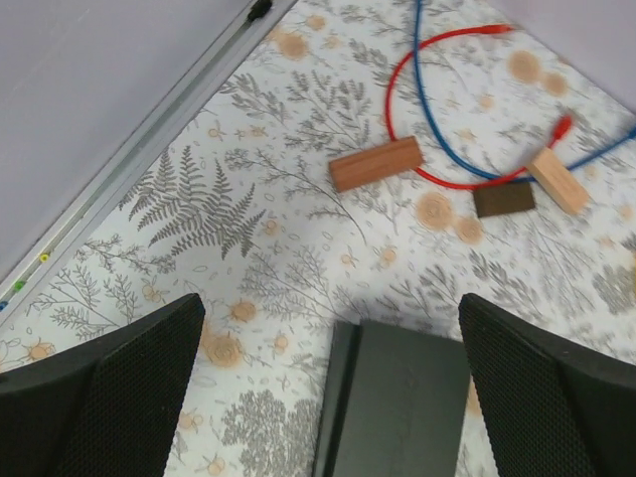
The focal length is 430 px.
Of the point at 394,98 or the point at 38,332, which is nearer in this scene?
the point at 38,332

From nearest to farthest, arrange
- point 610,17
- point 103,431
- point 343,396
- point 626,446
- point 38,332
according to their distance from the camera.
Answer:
1. point 626,446
2. point 103,431
3. point 343,396
4. point 38,332
5. point 610,17

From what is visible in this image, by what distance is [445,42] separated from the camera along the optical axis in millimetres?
465

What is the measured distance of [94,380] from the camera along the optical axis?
8.5 centimetres

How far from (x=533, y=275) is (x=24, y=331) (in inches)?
18.72

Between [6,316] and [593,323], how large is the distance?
1.809 ft

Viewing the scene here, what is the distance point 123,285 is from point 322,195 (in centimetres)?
19.9

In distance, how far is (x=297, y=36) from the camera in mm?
450

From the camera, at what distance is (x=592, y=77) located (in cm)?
47.4

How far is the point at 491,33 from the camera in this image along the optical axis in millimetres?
473

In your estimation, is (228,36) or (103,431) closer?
(103,431)

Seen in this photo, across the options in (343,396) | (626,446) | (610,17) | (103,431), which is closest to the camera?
(626,446)

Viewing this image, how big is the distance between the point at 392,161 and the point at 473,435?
27.0 centimetres

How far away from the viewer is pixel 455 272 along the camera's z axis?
1.384ft

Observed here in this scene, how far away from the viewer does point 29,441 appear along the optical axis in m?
0.068

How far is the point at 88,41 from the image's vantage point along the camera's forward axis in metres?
0.322

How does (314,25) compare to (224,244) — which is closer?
(224,244)

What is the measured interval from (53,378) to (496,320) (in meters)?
0.102

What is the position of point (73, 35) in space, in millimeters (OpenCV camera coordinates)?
(-170, -141, 309)

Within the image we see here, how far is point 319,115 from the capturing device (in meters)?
0.437

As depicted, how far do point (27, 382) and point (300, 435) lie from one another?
34.6 centimetres

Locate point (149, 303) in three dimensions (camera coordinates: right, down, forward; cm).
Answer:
(-14.9, 5.8, 39.1)

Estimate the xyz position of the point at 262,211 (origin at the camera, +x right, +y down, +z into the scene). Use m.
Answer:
(-0.052, -0.025, 0.414)
